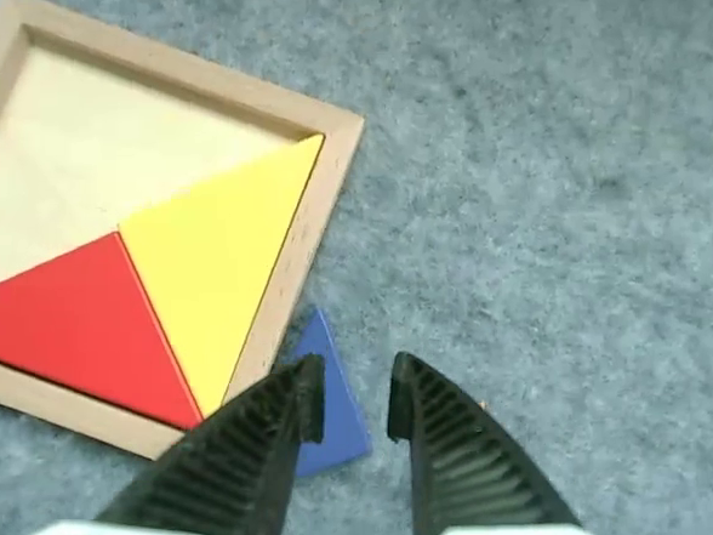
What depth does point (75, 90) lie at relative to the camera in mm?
177

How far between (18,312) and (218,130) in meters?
0.082

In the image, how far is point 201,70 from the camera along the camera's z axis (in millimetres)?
174

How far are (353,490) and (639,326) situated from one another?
104 mm

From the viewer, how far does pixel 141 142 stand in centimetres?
17.6

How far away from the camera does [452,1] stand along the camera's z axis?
181 mm

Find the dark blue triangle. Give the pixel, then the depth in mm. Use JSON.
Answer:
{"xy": [336, 394], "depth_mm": 166}

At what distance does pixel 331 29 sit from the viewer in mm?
181

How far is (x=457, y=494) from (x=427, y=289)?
94mm

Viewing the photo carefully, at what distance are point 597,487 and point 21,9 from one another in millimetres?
236

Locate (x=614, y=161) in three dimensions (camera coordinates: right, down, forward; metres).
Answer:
(0.084, -0.034, 0.177)

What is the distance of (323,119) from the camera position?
0.170 metres

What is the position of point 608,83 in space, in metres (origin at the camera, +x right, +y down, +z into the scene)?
(0.082, -0.060, 0.179)

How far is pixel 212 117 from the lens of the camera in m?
0.177

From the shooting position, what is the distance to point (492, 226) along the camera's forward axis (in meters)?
0.176
